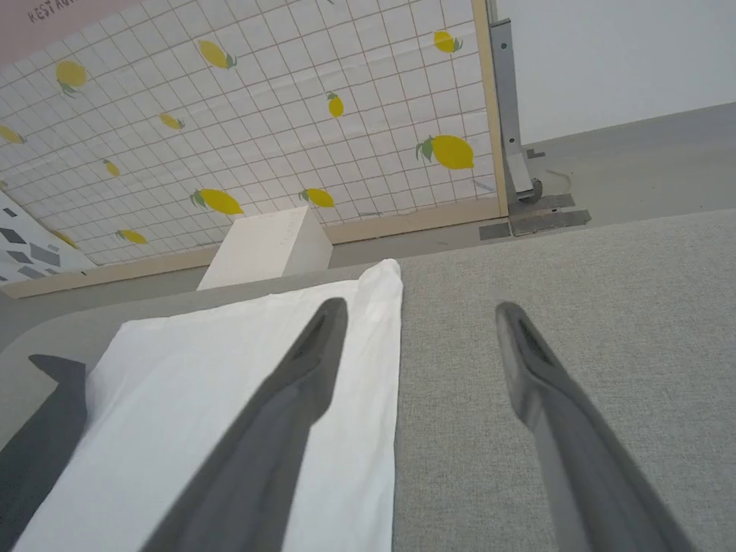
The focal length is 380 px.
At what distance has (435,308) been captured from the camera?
32.9 cm

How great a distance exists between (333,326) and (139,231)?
123.1cm

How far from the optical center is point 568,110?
84.8cm

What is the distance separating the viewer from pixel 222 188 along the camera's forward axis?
96.8 centimetres

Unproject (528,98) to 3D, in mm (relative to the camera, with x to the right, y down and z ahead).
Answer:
(378, -418, 843)

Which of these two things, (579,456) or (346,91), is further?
(346,91)

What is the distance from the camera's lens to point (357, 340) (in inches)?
12.97

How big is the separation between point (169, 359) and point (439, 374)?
28.6 centimetres

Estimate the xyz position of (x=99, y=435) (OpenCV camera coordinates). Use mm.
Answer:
(-245, 147, 364)

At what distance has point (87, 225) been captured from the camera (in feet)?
3.771

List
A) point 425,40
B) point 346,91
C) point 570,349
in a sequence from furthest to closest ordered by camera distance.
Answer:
1. point 346,91
2. point 425,40
3. point 570,349

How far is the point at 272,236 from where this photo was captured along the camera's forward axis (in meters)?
0.929

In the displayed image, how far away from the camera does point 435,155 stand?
0.803 meters

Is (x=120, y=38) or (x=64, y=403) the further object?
(x=120, y=38)

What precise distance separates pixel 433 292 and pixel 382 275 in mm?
55

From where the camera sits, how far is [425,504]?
224 millimetres

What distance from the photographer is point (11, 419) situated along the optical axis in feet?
1.441

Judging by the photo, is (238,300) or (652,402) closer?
(652,402)

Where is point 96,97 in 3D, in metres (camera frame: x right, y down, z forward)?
(-0.568, -0.374, 0.828)

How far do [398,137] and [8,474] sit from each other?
75.3 cm

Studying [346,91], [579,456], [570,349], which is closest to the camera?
[579,456]

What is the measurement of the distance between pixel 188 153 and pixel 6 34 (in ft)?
1.230

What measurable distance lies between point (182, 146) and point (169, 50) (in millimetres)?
214
